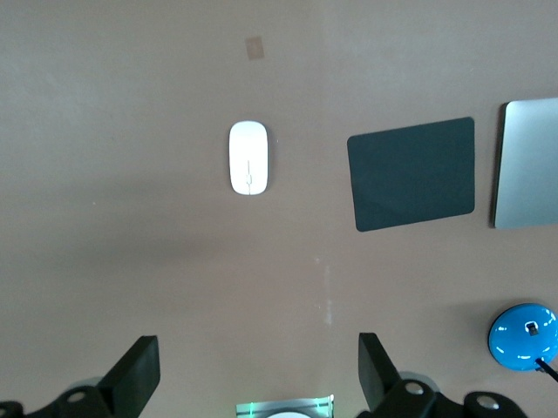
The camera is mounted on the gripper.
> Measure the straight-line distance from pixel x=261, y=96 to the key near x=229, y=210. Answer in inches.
no key visible
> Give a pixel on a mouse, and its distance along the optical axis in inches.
x=249, y=157, 20.1 inches
